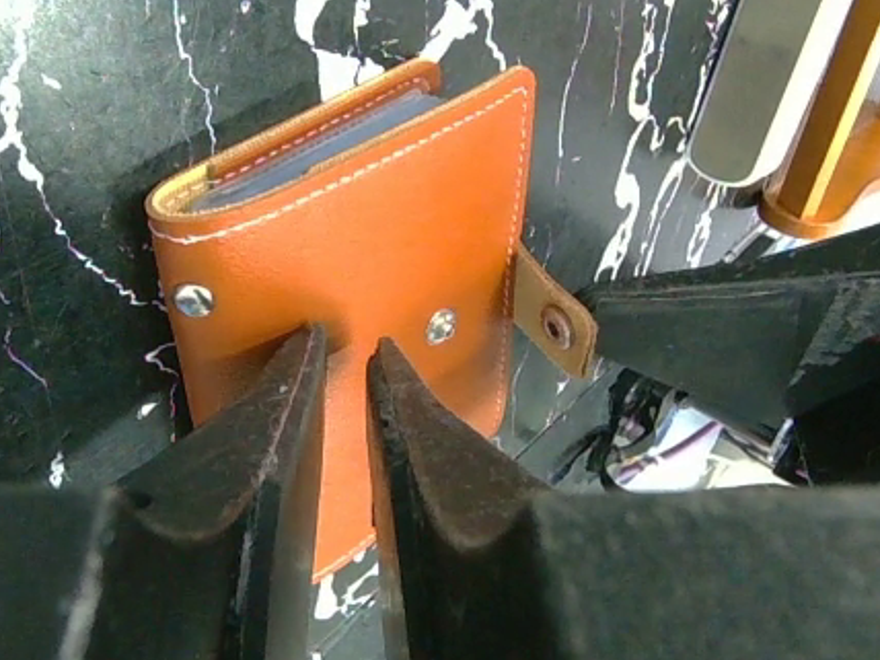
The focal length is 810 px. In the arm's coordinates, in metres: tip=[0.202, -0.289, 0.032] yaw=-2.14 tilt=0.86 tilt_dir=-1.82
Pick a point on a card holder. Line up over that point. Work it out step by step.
Card holder: at (387, 237)
Going straight down, the gripper lands at: (335, 342)
Error right in the image ~ 0.012 m
Error up in the image ~ 0.018 m
Image right, in the arm's axes = (cos(yaw), sin(yaw)) = (cos(-2.14), sin(-2.14)) = (-0.539, -0.842)
Image up, in the arm's axes = (-sin(yaw), cos(yaw)) = (0.842, -0.539)
Move = error right * image right + error up * image up = 0.012 * (-0.539, -0.842) + 0.018 * (0.842, -0.539) = (0.009, -0.020) m
Goal = tip + move = (0.202, -0.289) + (0.009, -0.020) = (0.211, -0.309) m
Distance to move = sqrt(0.009**2 + (-0.020)**2) = 0.022 m
Lined up already (within 0.02 m)? 0.022 >= 0.02, so no
